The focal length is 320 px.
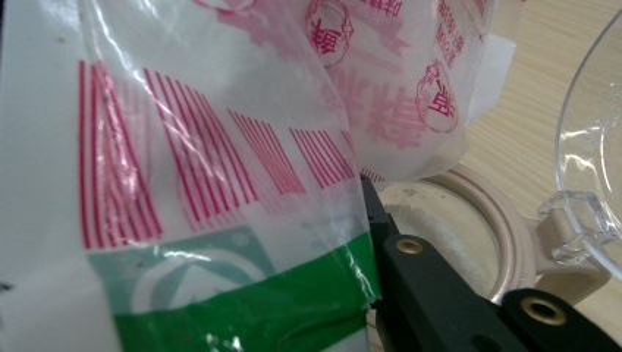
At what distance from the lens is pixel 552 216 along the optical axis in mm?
100

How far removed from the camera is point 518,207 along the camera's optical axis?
216 mm

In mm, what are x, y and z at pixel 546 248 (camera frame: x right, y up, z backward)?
(67, -21, -89)

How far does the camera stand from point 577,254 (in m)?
0.097

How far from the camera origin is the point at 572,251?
0.315 feet

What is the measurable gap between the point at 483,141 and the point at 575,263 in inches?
6.88

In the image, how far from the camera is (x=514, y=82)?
29.3cm

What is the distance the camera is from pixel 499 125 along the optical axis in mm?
264

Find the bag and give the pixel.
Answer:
[220,147]

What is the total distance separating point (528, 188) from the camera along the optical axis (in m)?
0.224

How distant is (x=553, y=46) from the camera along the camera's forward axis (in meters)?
0.319

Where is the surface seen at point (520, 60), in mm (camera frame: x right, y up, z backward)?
(206, 113, -311)

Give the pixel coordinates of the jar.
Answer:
(454, 220)

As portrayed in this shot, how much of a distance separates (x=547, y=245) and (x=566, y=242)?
1.4 centimetres
